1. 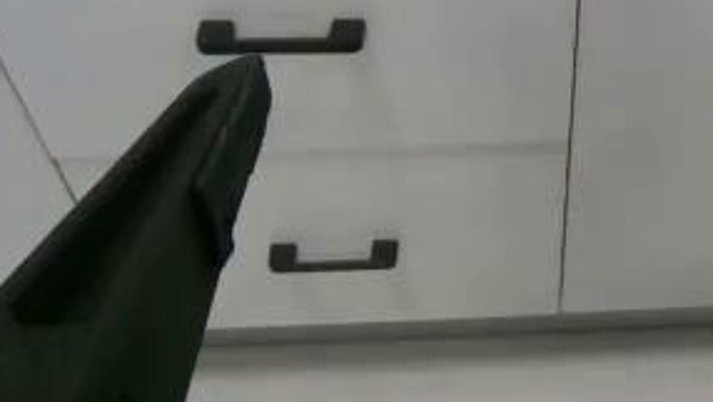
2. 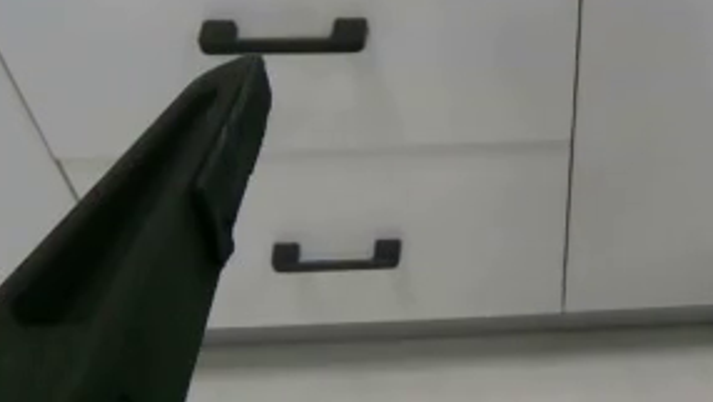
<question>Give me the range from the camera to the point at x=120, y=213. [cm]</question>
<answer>10.6 centimetres</answer>
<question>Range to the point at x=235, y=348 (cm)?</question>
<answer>86.5 centimetres</answer>
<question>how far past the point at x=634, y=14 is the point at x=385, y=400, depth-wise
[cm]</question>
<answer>31.7 centimetres</answer>
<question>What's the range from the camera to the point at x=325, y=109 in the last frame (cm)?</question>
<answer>57.5 centimetres</answer>
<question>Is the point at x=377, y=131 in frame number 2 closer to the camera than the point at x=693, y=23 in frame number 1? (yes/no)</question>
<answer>no</answer>
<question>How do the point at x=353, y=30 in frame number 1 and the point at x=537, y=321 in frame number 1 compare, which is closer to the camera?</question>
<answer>the point at x=353, y=30 in frame number 1</answer>
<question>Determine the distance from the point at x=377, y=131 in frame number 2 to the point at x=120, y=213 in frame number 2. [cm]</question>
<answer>48.3 centimetres</answer>
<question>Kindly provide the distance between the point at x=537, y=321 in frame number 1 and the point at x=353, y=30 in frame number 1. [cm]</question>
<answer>41.0 centimetres</answer>
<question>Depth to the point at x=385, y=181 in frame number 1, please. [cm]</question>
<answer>61.8 centimetres</answer>
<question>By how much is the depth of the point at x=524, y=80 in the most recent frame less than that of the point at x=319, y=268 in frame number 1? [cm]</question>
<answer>12.2 centimetres</answer>
